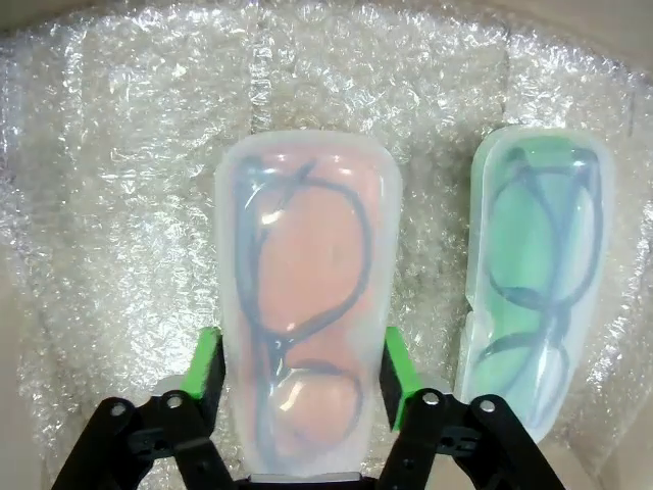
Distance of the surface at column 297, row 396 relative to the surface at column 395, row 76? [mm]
121 millimetres
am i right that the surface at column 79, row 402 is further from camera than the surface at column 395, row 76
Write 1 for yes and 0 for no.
1
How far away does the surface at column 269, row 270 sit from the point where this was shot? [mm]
116 millimetres
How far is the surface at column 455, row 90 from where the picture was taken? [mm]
123 millimetres
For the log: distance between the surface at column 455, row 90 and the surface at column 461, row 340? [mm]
105 millimetres
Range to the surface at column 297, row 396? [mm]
128 millimetres
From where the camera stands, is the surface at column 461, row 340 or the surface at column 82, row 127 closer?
the surface at column 82, row 127
